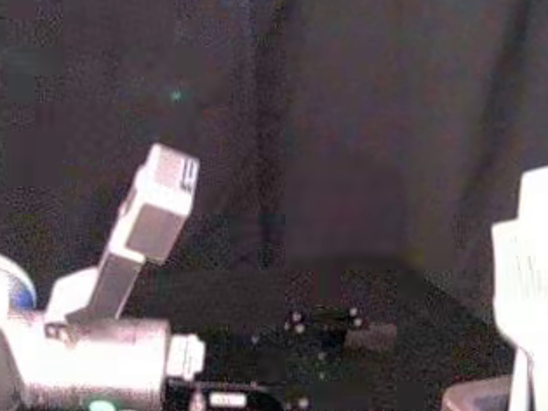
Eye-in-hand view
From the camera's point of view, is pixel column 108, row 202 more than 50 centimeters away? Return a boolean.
True
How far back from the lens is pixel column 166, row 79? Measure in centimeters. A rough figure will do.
The depth is 77 centimeters.
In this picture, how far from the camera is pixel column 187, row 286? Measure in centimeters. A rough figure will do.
I'd estimate 82 centimeters.
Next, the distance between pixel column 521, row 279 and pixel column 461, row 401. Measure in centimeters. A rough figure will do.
It's about 7 centimeters.
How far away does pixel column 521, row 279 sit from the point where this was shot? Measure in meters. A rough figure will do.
Pixel column 521, row 279 sits about 0.27 meters away.
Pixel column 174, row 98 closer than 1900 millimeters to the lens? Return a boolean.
True
